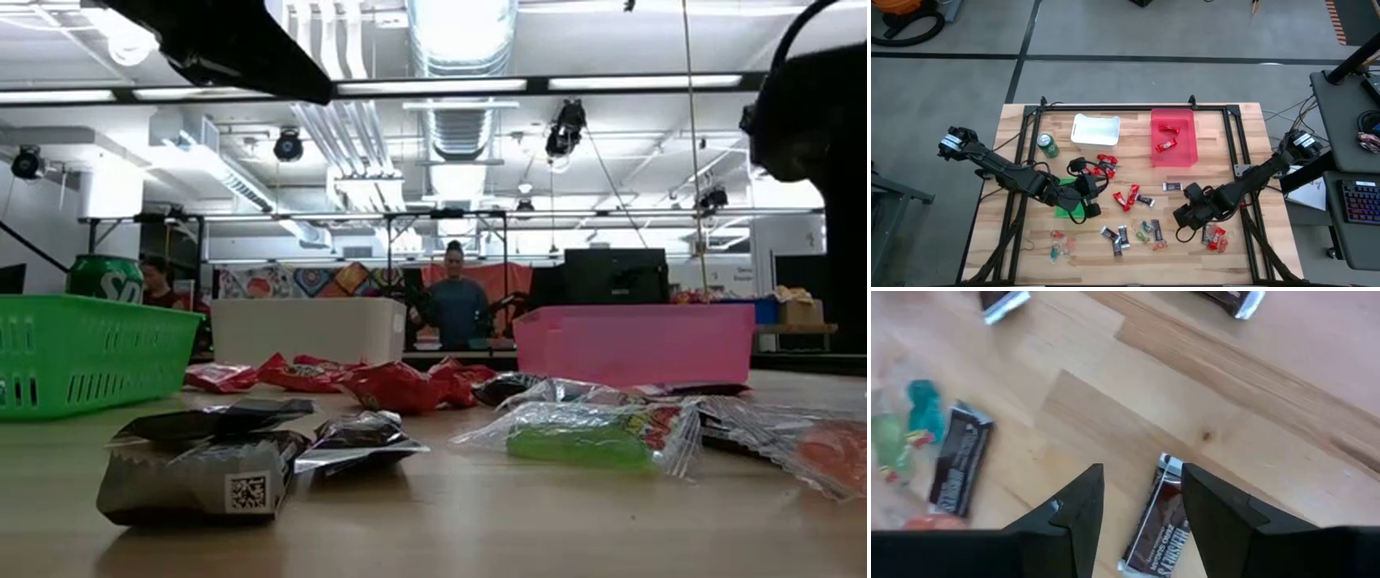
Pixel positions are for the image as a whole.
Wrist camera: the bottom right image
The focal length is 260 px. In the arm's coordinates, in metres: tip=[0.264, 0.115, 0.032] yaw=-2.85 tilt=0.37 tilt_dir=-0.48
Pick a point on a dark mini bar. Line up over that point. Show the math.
Dark mini bar: at (1159, 523)
Where the gripper would land: (1161, 457)
Offset right in the image ≈ 0.000 m
Offset up in the image ≈ -0.038 m
Image right, in the arm's axes = (cos(yaw), sin(yaw)) = (cos(-2.85), sin(-2.85)) = (-0.958, -0.287)
Image up, in the arm's axes = (-sin(yaw), cos(yaw)) = (0.287, -0.958)
Move = offset right · image right + offset up · image up = 0.000 · (-0.958, -0.287) + (-0.038) · (0.287, -0.958) = (-0.011, 0.036) m
Target = tip + move = (0.264, 0.115) + (-0.011, 0.036) = (0.253, 0.151) m
Length of the move = √((-0.011)² + 0.036²) = 0.038 m
Already lined up (within 0.02 m)? 0.038 ≥ 0.02, so no
